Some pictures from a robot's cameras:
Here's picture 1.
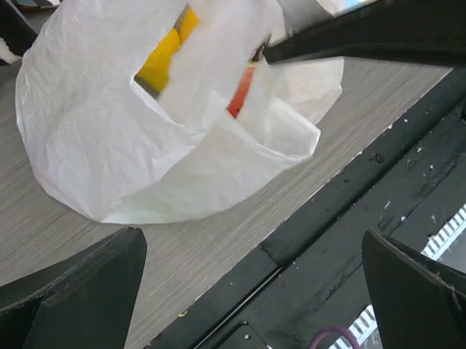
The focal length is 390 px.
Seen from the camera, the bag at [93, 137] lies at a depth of 27.8 cm.
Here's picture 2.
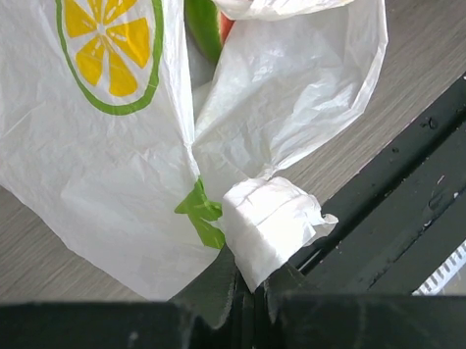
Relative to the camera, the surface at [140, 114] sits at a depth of 16.5 cm.
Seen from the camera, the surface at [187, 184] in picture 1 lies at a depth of 31.8 cm.
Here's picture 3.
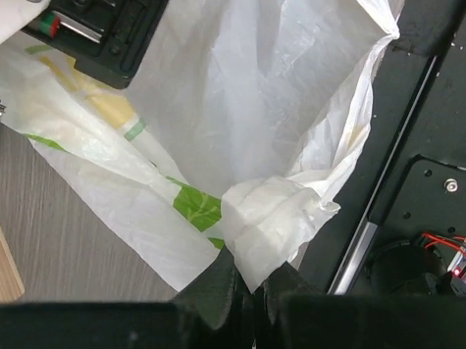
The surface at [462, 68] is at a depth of 27.6 cm.
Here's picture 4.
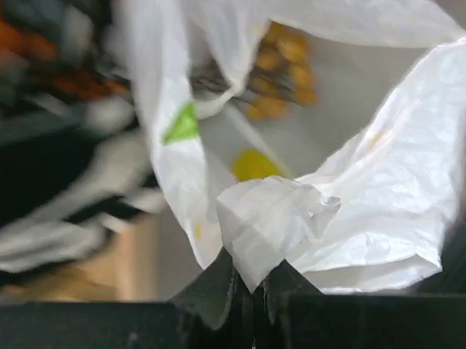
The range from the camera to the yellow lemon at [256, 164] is 43.3 cm.
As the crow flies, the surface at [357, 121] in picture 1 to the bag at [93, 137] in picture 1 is 34.2 cm.
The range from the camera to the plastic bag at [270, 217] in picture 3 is 12.1 cm.
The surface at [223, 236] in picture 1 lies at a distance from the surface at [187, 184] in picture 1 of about 13.6 cm.
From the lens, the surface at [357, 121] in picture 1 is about 49.6 cm away.
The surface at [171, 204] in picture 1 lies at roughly 35.4 cm from the camera.
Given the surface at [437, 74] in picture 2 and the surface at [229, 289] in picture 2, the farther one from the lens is the surface at [437, 74] in picture 2.
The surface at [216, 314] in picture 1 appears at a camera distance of 42.6 cm.
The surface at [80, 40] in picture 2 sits 17.1 cm from the camera.
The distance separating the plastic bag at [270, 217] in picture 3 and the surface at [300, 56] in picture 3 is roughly 17.8 cm.
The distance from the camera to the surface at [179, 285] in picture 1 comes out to 41.8 cm.
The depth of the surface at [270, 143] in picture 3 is 30.2 cm.
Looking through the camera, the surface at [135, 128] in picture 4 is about 34.5 cm away.
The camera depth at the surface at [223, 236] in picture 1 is 43.6 cm.
